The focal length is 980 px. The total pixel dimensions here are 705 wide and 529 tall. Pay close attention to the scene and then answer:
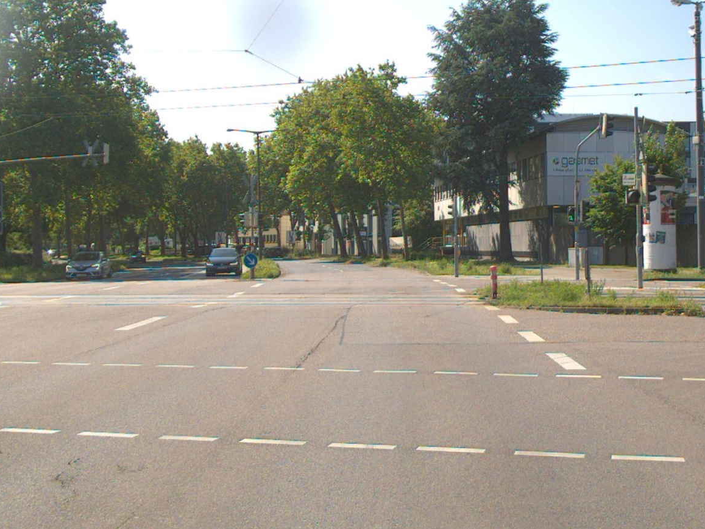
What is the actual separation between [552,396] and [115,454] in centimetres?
437

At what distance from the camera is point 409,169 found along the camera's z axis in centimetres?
6383

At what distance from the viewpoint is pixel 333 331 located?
54.7 ft

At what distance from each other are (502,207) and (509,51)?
10314 millimetres

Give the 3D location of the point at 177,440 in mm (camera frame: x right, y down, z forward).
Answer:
(-1321, 1271, 7689)

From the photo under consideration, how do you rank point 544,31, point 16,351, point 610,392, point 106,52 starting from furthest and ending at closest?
point 544,31 > point 106,52 > point 16,351 > point 610,392

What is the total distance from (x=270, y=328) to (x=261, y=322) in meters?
1.17

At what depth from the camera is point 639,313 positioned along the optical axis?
18.7 meters

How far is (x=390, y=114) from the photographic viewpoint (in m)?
63.4

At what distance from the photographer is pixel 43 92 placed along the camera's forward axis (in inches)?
2225

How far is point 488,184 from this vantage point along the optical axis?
6523 cm

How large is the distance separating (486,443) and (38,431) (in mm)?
3622

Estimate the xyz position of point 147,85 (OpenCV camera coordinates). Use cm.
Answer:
(-1318, -1104, 6488)

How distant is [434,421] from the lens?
331 inches

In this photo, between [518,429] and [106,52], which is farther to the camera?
[106,52]

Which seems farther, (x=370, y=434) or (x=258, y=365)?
(x=258, y=365)

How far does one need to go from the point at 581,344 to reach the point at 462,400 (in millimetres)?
5362

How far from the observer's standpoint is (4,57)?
57.9 metres

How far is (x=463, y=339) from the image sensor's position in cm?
1493

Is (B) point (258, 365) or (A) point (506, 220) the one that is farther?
(A) point (506, 220)

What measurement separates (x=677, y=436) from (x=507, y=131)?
2262 inches

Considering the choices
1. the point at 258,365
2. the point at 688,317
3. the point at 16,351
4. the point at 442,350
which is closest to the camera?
the point at 258,365

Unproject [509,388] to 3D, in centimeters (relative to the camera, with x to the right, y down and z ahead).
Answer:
(160, 121, 1001)
